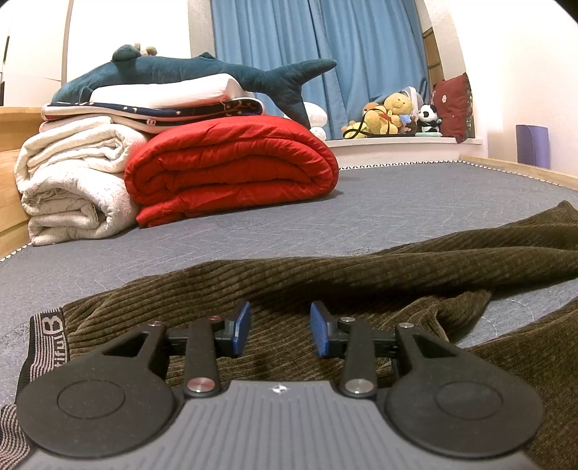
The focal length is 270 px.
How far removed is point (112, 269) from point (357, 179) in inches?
33.55

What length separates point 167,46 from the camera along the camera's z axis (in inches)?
39.73

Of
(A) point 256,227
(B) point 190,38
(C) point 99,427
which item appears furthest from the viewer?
(B) point 190,38

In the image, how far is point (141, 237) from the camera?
604mm

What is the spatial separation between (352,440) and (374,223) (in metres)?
0.474

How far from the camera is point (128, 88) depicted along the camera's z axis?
2.449 ft

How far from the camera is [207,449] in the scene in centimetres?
3.8

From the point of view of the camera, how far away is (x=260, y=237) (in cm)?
49.5

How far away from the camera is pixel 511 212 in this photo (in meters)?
0.444

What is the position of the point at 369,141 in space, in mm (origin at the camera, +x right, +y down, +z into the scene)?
(380, -466, 1238)

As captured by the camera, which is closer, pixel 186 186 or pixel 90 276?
pixel 90 276

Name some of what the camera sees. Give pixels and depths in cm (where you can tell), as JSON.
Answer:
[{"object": "striped waistband", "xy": [47, 340]}, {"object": "grey quilted bed", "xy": [397, 202], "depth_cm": 61.8}, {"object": "brown ribbed pants", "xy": [325, 274]}]

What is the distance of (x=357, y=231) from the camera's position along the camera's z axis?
0.461 metres

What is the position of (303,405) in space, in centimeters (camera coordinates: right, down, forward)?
(0.3, 3.9, 5.4)

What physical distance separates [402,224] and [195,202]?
52.2 centimetres

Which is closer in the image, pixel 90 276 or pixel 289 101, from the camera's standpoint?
pixel 90 276

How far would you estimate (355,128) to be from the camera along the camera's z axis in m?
1.509

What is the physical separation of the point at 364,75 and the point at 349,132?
2.007 ft
